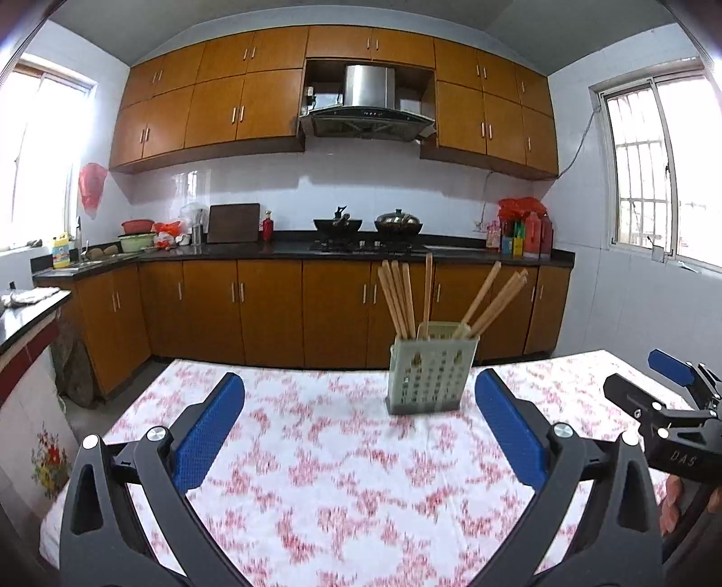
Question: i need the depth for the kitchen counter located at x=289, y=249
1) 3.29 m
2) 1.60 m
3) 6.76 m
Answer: 2

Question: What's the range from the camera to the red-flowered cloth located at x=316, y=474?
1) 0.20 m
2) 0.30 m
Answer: 2

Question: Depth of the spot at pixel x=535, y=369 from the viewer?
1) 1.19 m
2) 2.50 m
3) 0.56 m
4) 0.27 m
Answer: 3

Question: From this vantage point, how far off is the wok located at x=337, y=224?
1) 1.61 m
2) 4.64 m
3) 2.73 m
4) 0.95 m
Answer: 1

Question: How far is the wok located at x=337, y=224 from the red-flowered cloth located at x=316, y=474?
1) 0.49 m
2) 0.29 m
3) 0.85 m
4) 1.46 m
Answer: 4

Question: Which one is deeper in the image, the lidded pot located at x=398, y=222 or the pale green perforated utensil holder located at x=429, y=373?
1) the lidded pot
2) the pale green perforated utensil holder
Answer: 1

